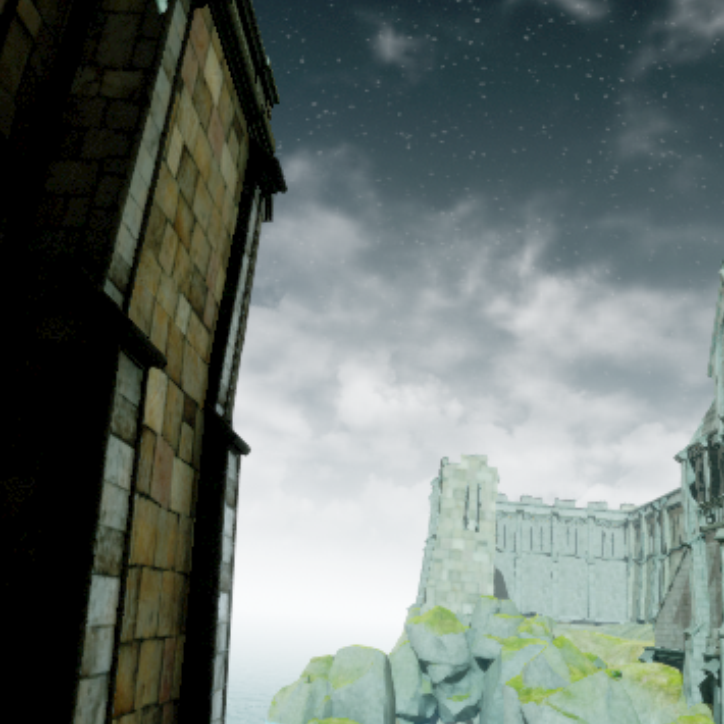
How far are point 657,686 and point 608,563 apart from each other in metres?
34.1

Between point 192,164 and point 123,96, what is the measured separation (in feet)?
6.07

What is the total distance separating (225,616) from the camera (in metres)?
9.04

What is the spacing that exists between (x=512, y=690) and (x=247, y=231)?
98.3 feet

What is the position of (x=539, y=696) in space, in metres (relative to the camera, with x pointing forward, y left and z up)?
(30.43, -8.82, -16.63)

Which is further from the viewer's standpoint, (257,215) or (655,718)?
(655,718)

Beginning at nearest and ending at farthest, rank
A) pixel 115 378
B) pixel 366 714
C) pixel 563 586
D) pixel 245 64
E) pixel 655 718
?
pixel 115 378 → pixel 245 64 → pixel 655 718 → pixel 366 714 → pixel 563 586

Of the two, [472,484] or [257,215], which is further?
[472,484]

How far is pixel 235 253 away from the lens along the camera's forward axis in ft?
35.0

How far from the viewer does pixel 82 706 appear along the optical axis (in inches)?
201

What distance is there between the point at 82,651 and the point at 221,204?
6801 millimetres

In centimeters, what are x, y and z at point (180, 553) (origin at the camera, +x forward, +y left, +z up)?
(846, 231, -251)

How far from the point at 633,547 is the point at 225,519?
63.9 metres

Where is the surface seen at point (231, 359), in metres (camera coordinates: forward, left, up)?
(10.50, 2.01, -0.02)

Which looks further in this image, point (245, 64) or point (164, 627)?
point (245, 64)

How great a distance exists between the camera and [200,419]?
9469 millimetres

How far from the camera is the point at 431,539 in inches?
2277

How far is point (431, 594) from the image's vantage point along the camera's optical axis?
50.9 meters

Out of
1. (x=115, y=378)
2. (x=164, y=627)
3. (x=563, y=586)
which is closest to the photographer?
(x=115, y=378)

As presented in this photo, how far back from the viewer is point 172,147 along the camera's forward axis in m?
8.27

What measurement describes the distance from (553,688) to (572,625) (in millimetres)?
31742

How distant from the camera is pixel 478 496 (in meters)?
59.0

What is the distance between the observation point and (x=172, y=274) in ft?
27.7
